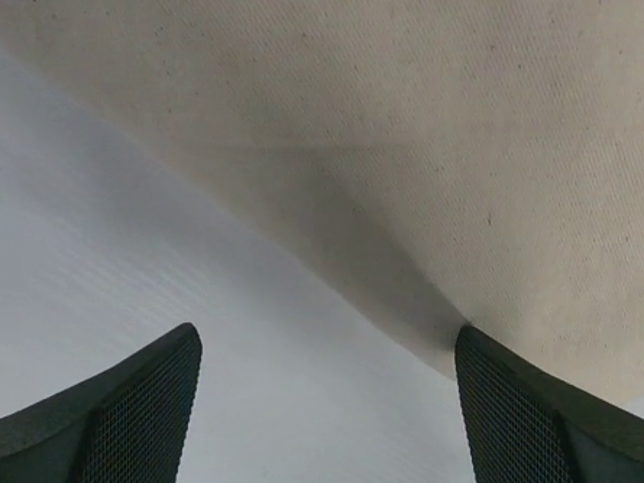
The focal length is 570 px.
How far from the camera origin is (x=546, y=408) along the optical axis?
9.0cm

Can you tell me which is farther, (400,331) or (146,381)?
(400,331)

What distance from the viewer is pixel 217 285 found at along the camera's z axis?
0.186 meters

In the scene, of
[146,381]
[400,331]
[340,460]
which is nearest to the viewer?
[146,381]

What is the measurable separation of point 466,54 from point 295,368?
129mm

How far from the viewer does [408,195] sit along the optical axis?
0.444 feet

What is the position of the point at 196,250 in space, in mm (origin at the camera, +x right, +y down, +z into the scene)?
(-40, 3, 179)

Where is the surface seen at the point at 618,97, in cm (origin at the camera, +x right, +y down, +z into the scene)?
(6.5, -3.2, 12.4)

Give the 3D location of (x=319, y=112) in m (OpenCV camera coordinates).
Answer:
(-0.001, -0.028, 0.125)

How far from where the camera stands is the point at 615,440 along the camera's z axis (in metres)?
0.075

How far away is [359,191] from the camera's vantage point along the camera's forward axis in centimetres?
13.5

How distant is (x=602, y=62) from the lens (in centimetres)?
12.1

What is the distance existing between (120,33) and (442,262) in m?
0.094

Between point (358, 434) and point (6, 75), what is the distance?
17.7 centimetres

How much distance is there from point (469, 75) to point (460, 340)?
66mm

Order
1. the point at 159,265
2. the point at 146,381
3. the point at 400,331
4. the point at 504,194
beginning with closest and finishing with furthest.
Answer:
1. the point at 146,381
2. the point at 504,194
3. the point at 400,331
4. the point at 159,265

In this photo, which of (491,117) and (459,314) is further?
(459,314)

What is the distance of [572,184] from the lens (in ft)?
0.436

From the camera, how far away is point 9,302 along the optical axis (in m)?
0.180

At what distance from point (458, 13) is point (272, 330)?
0.396 ft

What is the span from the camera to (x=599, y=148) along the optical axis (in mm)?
129

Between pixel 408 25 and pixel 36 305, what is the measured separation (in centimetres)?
14.3

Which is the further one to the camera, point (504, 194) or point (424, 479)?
point (424, 479)
